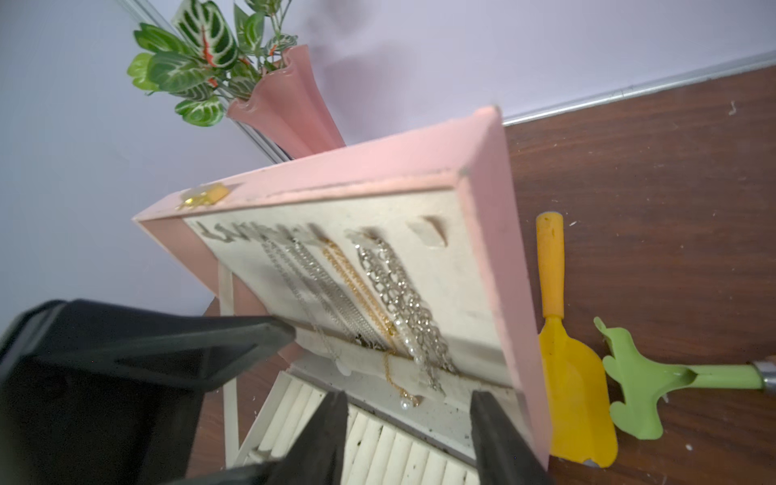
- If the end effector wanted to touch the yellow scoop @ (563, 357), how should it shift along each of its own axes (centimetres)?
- 13.6 cm right, 9.2 cm down and 10.2 cm forward
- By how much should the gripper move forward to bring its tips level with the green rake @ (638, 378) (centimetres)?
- 7.6 cm
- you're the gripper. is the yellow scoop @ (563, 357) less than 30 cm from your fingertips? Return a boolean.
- true
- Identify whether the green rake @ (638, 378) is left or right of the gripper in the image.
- right
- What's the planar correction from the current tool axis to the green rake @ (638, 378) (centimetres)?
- 17.5 cm right and 8.4 cm down
